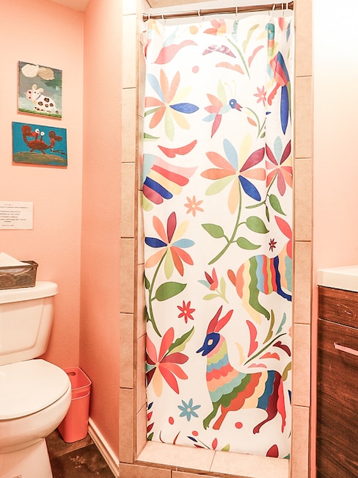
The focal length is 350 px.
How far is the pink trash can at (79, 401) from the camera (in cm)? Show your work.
Edges: (77, 367), (71, 443)
Real size ~ 40.2 cm
Apparent size = sqrt((77 - 71)**2 + (443 - 367)**2) = 76 px
Depth = focal length * real size / apparent size = 350 * 40.2 / 76 = 185.1 cm
